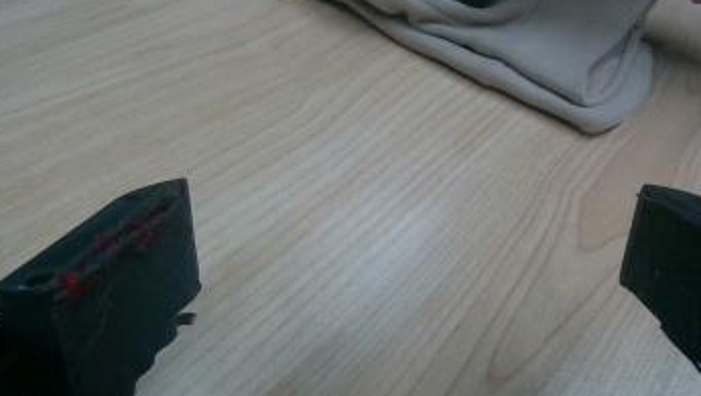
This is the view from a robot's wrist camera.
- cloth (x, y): 545,31
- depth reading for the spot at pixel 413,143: 18.4cm
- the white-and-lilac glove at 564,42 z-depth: no white-and-lilac glove in this image
